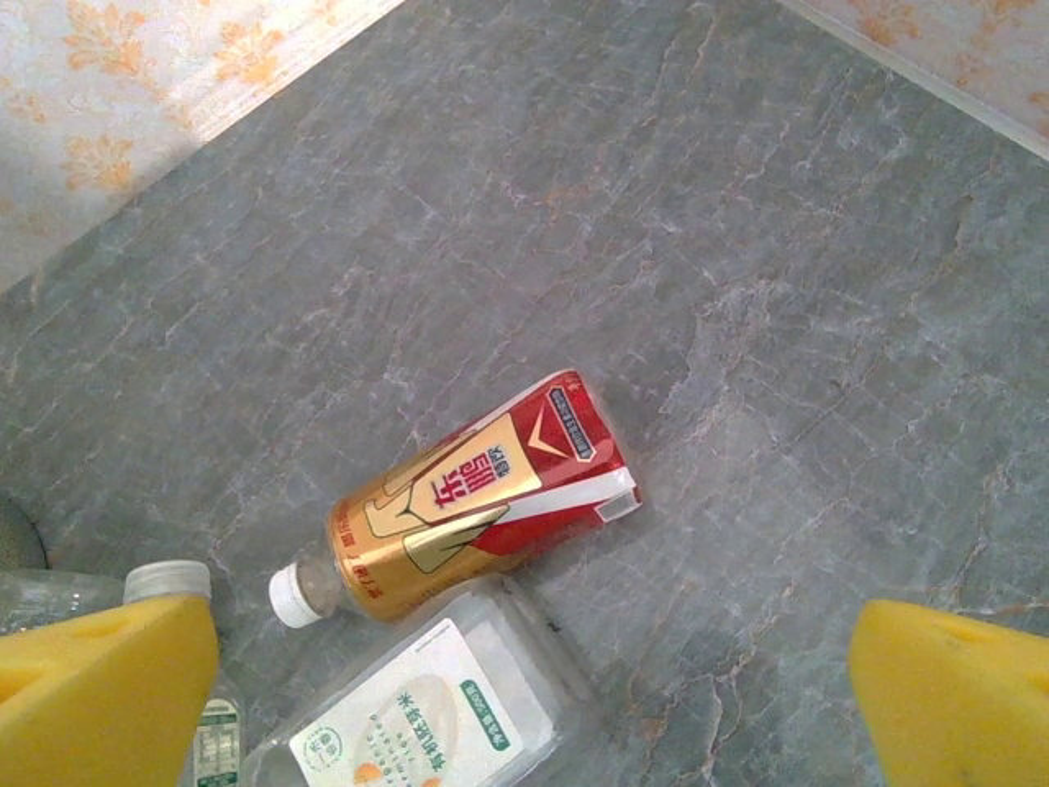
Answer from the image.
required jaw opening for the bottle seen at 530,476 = 6.0 cm
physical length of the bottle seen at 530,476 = 18.0 cm
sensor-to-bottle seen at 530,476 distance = 27.5 cm
